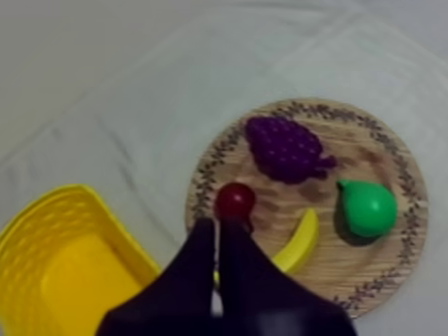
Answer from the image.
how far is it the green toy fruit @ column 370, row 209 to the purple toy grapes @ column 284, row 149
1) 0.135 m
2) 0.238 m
1)
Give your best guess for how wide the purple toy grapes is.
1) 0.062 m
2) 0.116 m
2)
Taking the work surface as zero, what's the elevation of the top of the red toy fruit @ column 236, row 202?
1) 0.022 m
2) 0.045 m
2)
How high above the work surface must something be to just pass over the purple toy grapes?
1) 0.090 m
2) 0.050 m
2)
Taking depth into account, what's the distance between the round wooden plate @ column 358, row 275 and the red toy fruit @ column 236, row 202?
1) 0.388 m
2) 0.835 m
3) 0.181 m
3)
